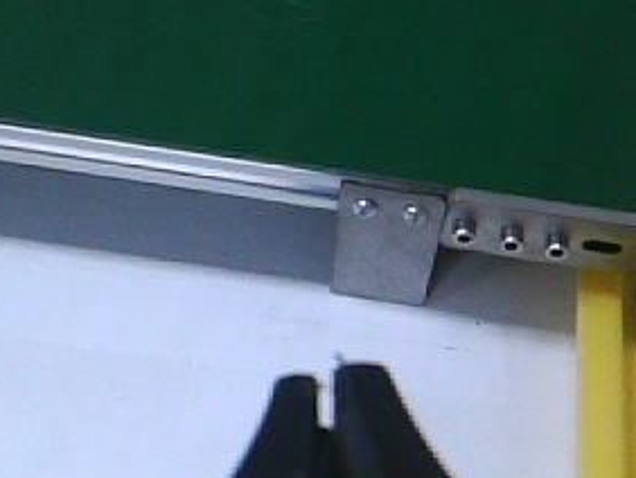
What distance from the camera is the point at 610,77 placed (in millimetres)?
360

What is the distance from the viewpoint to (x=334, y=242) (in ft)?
1.201

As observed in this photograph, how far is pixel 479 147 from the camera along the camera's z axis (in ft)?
1.128

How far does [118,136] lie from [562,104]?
0.141 metres

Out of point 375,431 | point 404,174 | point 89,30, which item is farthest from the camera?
point 89,30

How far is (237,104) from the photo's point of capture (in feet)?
1.146

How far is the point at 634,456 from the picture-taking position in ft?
1.200

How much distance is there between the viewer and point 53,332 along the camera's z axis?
1.263 ft

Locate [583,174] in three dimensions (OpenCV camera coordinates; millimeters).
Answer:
(81, -20, 340)

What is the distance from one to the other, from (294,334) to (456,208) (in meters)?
0.083

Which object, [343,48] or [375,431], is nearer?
[375,431]

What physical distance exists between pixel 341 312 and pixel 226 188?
7.1cm

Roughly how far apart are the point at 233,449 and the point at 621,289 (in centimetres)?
13.6

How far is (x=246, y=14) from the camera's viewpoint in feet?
1.210

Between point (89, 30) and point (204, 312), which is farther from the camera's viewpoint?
point (204, 312)

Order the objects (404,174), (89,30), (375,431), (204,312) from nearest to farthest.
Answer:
(375,431) → (404,174) → (89,30) → (204,312)

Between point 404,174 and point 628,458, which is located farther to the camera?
point 628,458

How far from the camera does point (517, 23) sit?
370mm

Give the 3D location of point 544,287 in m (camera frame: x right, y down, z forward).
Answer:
(0.081, 0.017, 0.400)

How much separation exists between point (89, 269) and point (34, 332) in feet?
0.096

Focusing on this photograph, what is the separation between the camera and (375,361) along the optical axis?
0.383m

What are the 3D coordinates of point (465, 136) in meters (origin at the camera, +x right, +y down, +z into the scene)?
(0.046, -0.032, 0.346)
